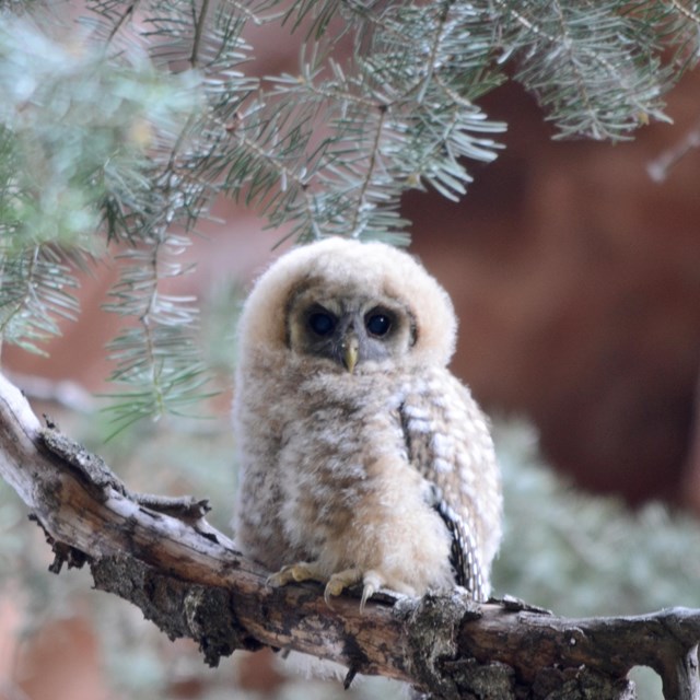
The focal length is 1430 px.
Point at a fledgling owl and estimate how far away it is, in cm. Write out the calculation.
Location: (359, 429)
Edge pixels: (316, 245), (405, 593)
Apparent size = √((405 − 316)² + (593 − 245)²) = 359 px
Actual size ≈ 25.0 cm
Distance = focal length × actual size / apparent size = 1430 × 25.0 / 359 = 99.6 cm
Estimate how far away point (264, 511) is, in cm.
98.9
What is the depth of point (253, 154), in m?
0.941
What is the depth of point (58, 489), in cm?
89.3
